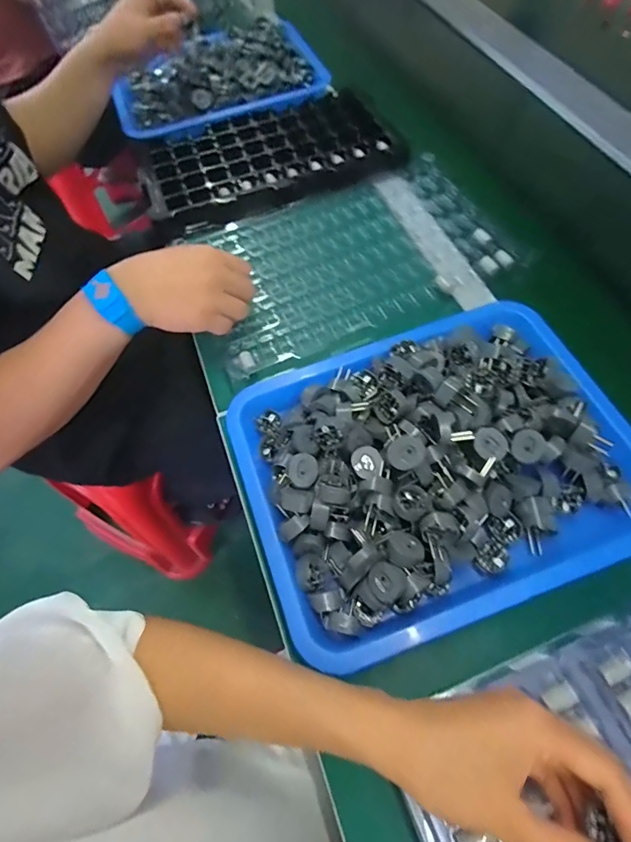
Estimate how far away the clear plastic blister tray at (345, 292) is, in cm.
54.1
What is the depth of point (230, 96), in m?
0.696
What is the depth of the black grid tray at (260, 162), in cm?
65.6
